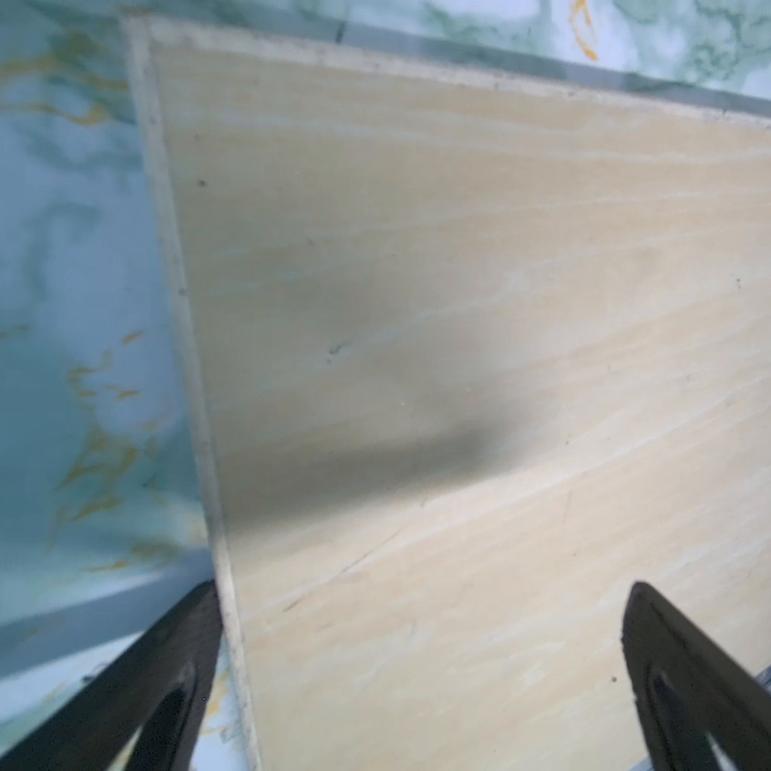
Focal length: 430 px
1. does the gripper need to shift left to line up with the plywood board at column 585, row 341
No.
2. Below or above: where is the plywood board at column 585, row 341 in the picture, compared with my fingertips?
Above.
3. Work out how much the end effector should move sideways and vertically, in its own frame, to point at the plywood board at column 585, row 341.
Right 0.044 metres / up 0.042 metres.
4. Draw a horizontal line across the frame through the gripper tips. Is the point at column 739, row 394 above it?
Yes.
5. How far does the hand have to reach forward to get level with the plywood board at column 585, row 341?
0.041 metres.
